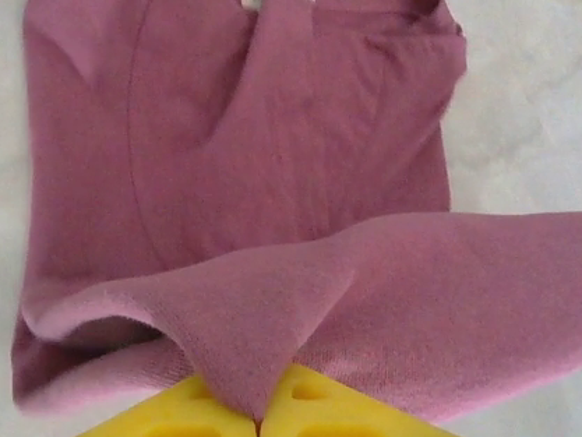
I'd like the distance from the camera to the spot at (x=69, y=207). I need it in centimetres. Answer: 23.3 cm
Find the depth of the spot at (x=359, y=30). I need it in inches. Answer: 13.3 in
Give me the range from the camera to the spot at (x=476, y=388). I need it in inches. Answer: 4.9 in
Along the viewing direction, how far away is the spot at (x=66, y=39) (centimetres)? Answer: 23.9 cm
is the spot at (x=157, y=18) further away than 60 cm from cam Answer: nope
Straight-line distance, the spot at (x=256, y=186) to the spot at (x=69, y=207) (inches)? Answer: 3.7 in
